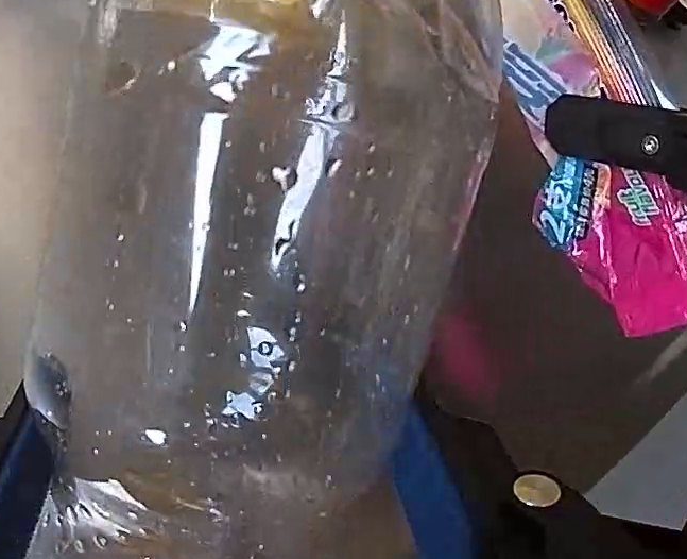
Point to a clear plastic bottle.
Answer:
(265, 239)

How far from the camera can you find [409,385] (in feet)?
0.342

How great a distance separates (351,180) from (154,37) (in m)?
0.033

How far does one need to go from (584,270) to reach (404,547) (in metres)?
0.103

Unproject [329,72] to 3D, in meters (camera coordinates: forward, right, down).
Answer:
(0.081, -0.001, -0.026)

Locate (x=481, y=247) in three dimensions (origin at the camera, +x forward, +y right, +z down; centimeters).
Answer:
(23.1, 5.0, -1.1)

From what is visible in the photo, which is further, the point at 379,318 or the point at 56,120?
the point at 56,120

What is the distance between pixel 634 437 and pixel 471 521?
0.188 metres

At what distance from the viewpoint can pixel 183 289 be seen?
85 millimetres

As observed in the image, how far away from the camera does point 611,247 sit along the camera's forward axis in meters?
0.197

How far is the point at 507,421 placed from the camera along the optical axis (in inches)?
8.29

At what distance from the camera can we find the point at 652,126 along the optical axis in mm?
160

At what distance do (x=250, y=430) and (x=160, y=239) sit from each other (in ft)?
0.098

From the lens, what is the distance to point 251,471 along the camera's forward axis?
0.093 meters

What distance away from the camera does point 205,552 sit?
0.313 ft

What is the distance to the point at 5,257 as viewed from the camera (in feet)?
0.518

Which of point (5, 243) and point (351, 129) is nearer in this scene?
point (351, 129)

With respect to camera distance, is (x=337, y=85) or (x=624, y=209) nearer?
(x=337, y=85)
